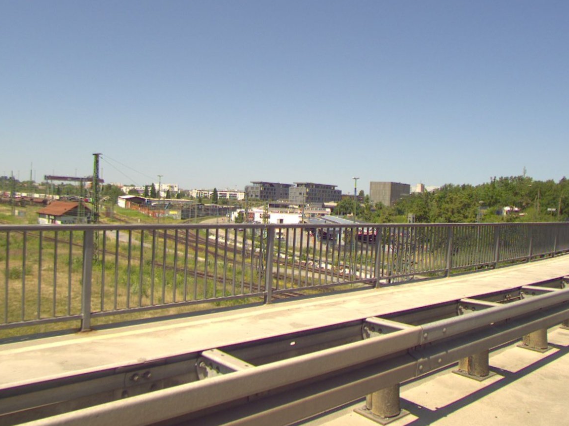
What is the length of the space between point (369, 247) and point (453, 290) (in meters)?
1.59

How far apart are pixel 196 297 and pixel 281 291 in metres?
12.3

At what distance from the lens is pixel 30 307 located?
127 feet

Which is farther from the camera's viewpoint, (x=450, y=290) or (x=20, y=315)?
(x=20, y=315)

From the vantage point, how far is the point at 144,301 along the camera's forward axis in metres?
42.4

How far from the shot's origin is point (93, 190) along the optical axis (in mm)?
60034

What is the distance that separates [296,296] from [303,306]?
418 centimetres

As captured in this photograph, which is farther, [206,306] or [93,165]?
[93,165]

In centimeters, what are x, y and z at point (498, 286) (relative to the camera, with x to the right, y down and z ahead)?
(367, 121, 866)

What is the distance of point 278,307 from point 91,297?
684 inches

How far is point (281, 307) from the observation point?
39963mm

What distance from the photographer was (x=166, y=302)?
42.9 metres

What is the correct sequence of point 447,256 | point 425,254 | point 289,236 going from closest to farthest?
point 289,236
point 425,254
point 447,256

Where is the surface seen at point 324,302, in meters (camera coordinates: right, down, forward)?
(3.76, 8.24, 47.06)

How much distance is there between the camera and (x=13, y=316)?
35.7 metres

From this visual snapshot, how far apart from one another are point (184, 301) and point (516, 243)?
3489cm

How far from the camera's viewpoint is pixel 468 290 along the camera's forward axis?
8058 mm

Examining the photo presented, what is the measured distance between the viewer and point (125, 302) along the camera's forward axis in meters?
42.3

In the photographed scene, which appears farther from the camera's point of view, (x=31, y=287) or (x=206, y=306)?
(x=31, y=287)

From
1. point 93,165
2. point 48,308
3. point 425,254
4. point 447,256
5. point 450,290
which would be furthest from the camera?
point 93,165

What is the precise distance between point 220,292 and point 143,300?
6857 millimetres

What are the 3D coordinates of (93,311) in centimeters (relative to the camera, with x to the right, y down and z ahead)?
(-1525, 754, 3831)

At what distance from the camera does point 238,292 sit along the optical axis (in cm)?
4489
